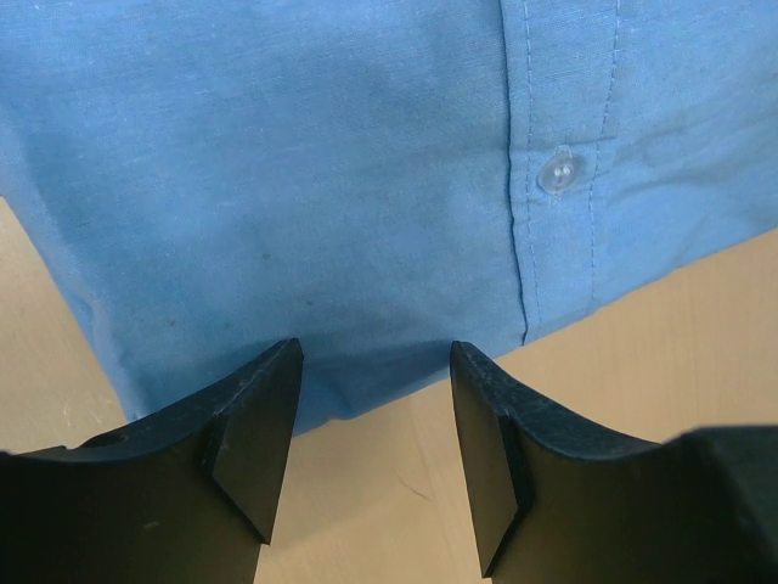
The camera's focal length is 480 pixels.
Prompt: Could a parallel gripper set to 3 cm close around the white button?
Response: yes

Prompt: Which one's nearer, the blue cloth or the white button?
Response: Pretty sure it's the blue cloth.

